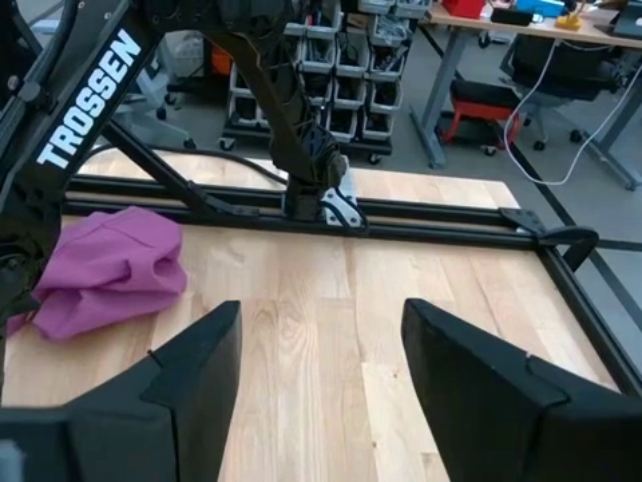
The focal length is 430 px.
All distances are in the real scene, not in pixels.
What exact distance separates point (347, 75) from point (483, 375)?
7.133 feet

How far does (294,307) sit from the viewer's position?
1.748ft

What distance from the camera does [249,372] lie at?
0.456 meters

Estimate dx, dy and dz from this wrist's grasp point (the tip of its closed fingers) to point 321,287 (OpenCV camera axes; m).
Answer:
(-0.001, 0.041, 0.455)

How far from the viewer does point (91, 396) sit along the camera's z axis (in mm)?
58

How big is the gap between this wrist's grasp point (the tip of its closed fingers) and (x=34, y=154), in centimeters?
21.3

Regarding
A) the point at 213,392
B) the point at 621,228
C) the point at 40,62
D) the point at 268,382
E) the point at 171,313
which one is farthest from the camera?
the point at 621,228

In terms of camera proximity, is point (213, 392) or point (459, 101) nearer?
point (213, 392)

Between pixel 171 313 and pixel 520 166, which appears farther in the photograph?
pixel 520 166

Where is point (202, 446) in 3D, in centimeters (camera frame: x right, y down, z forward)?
(-2.0, 3.4, 7.0)

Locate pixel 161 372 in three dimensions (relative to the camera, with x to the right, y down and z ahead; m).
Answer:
(-0.025, 0.020, 0.065)

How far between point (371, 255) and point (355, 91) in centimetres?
172.3

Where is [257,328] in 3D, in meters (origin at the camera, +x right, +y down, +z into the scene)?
(-0.075, 0.102, 0.500)

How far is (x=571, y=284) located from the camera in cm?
62.1

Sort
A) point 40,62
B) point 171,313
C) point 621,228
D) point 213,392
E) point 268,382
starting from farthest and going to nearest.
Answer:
point 621,228 → point 171,313 → point 268,382 → point 40,62 → point 213,392

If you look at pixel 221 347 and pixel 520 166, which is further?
pixel 520 166

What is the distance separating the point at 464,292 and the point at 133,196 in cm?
48.7

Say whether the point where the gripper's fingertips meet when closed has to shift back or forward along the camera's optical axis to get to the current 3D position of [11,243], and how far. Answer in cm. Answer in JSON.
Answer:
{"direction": "forward", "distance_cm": 11.6}

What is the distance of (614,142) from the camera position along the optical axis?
9.331 feet

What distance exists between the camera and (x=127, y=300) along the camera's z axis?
17.93 inches

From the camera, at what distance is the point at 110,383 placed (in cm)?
6.1

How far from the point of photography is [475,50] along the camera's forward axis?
384.8 centimetres

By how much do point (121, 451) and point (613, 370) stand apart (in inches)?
24.67

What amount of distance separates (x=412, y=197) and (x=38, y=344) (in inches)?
22.86

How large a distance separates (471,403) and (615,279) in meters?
2.359

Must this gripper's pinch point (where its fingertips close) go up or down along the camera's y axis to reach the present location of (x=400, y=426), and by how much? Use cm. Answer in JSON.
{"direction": "down", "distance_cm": 16.8}

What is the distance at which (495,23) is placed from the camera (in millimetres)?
2023
